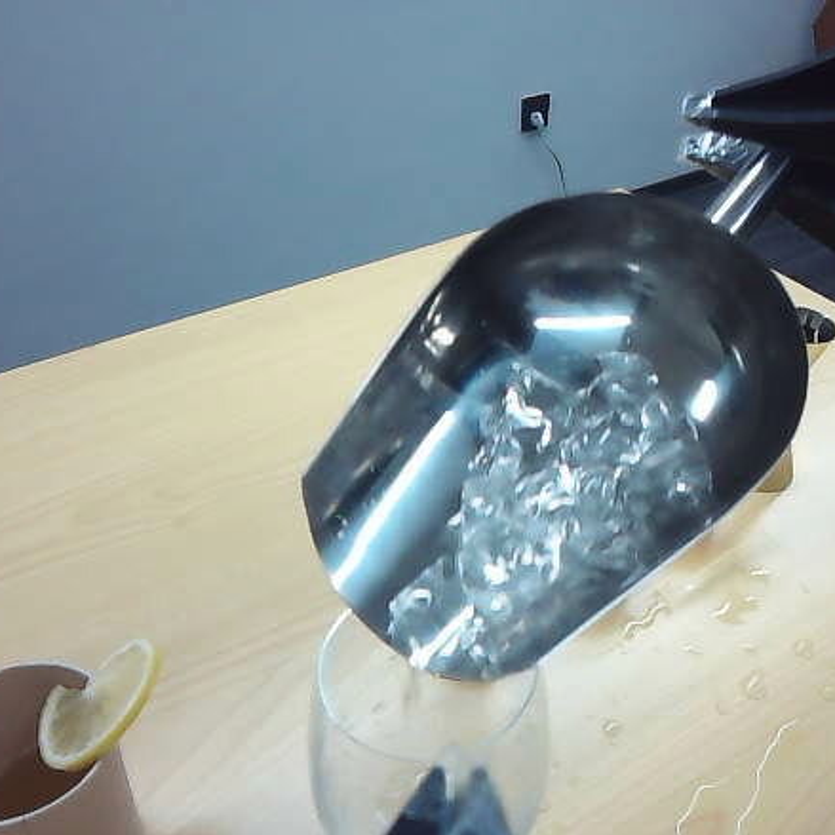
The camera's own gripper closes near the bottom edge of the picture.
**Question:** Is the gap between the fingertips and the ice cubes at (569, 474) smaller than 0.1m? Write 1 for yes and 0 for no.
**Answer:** 0

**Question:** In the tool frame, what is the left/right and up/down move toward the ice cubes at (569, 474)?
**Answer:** right 0.017m, down 0.050m

